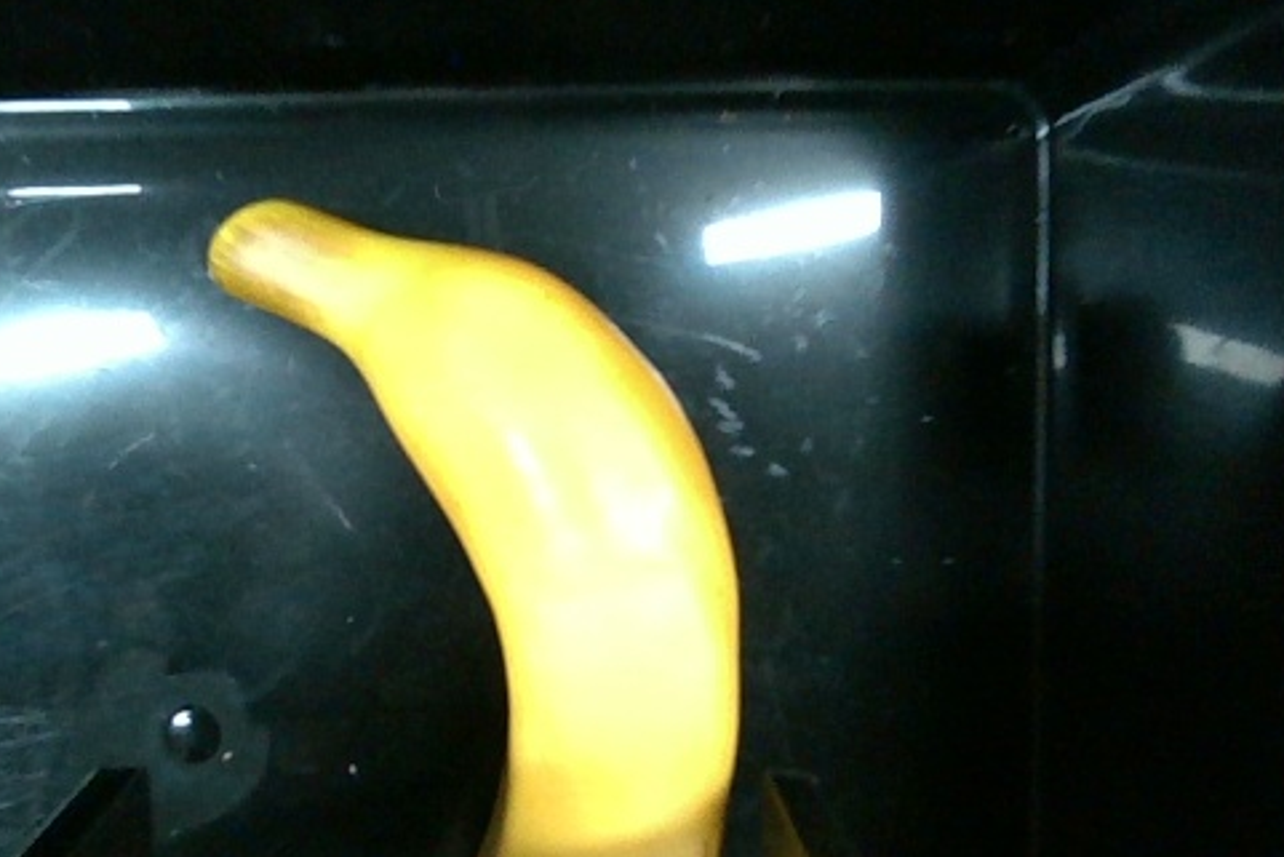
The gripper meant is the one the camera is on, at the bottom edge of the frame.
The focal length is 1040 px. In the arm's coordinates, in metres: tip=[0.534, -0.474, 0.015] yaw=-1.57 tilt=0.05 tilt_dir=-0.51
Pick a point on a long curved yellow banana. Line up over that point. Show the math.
Long curved yellow banana: at (556, 452)
Where the gripper would land: (460, 793)
Error right in the image ≈ 0.016 m
Error up in the image ≈ 0.062 m
Image right, in the arm's axes = (cos(yaw), sin(yaw)) = (cos(-1.57), sin(-1.57)) = (0.001, -1.000)
Image up, in the arm's axes = (-sin(yaw), cos(yaw)) = (1.000, 0.001)
Move = error right × image right + error up × image up = 0.016 × (0.001, -1.000) + 0.062 × (1.000, 0.001) = (0.062, -0.016) m
Target = tip + move = (0.534, -0.474) + (0.062, -0.016) = (0.596, -0.490) m
Distance to move = √(0.062² + (-0.016)²) = 0.064 m
Lined up before moving (within 0.02 m)? 0.064 ≥ 0.02, so no
